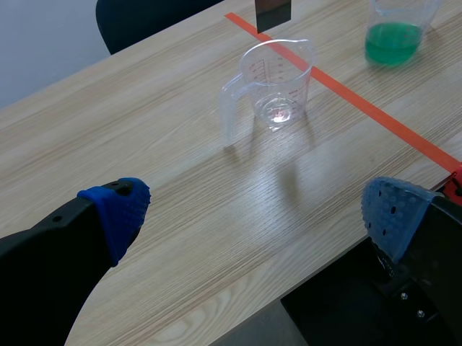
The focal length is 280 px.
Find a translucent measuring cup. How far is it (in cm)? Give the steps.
Position in the image: (275, 84)
Endpoints: (220, 102), (310, 73)
Apparent span = √((310 - 220)² + (102 - 73)²) = 95 px
True span ≈ 11.3 cm
Depth = focal length · true span / apparent span = 280 · 11.3 / 95 = 33.3 cm
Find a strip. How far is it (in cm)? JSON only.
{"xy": [414, 140], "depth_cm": 34.3}
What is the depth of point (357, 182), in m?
0.326
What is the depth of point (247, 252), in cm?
30.5
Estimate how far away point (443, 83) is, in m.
0.385
